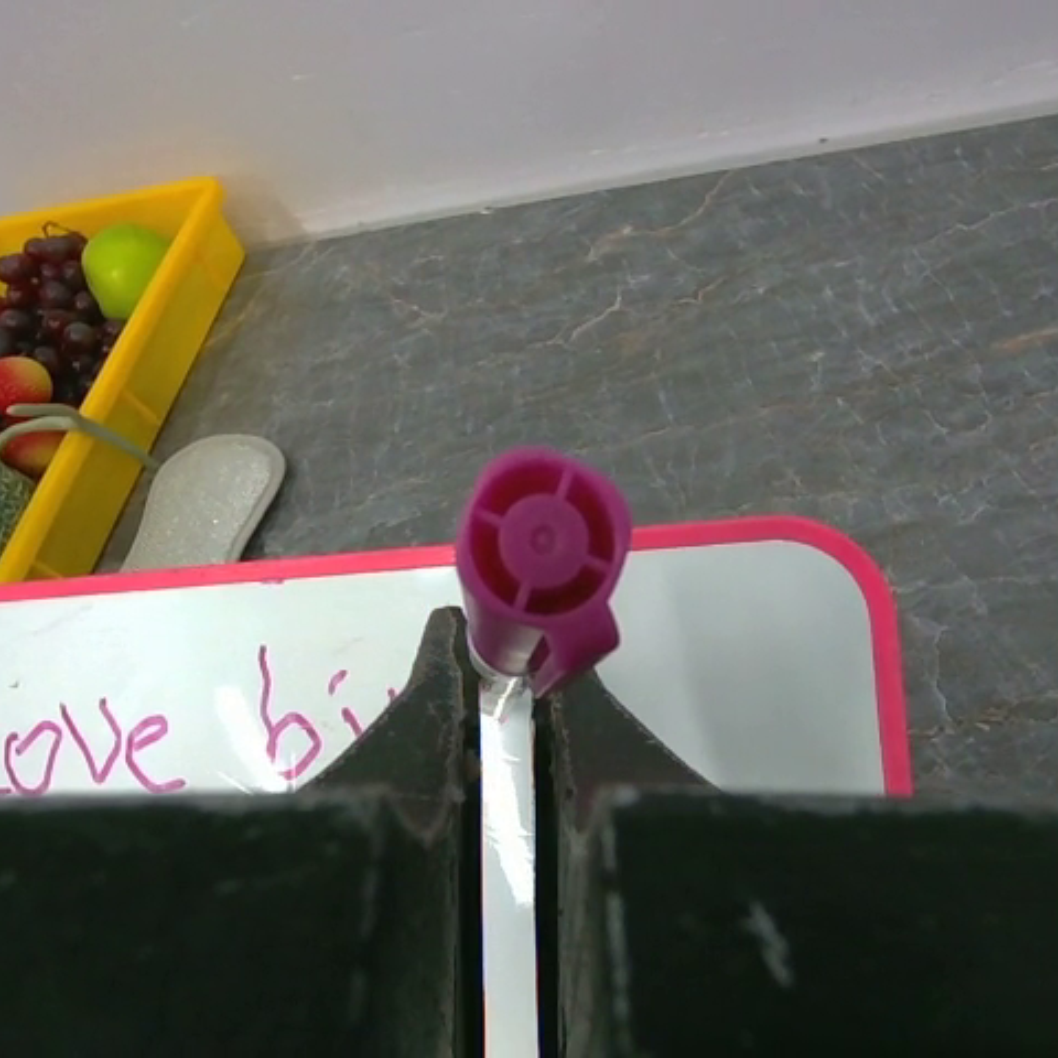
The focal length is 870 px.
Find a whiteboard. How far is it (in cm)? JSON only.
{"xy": [230, 677], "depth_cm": 24.0}
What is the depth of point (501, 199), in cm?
59.0
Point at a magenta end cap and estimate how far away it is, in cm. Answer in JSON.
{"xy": [543, 530], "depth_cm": 6.1}
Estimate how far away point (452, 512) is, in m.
0.458
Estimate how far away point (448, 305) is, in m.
0.549
